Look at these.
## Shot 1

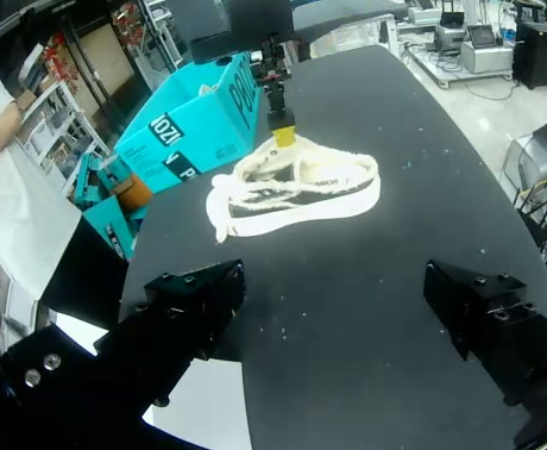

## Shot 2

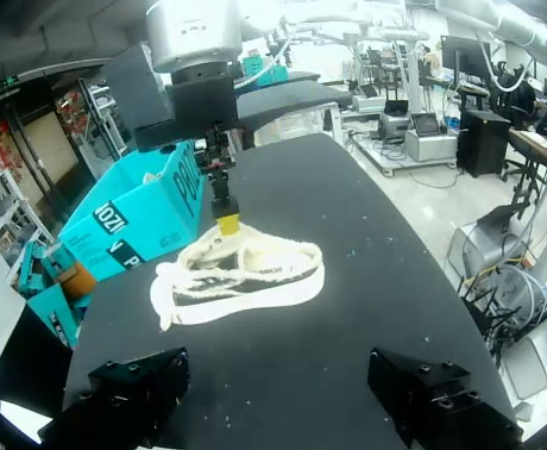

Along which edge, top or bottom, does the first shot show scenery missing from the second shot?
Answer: Bottom
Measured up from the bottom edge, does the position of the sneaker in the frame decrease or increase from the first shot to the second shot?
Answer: Decrease
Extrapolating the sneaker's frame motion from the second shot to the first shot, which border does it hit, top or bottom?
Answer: Top
